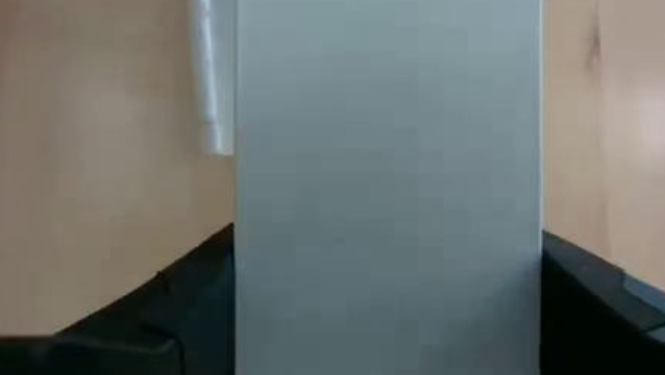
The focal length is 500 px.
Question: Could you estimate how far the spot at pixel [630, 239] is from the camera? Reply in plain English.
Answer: Around 0.197 metres.

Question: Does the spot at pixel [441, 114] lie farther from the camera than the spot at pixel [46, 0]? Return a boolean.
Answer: false

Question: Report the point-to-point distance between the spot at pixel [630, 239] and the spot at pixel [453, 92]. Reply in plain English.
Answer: They're about 0.162 metres apart.

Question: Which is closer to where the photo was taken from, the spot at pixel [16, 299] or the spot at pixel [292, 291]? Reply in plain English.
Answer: The spot at pixel [292, 291] is closer to the camera.

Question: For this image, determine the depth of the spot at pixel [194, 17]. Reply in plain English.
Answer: Depth: 0.167 metres.

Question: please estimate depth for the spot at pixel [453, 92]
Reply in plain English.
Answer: Approximately 0.075 metres.

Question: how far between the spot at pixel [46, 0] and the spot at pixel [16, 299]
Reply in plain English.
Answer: Roughly 0.095 metres in a straight line.

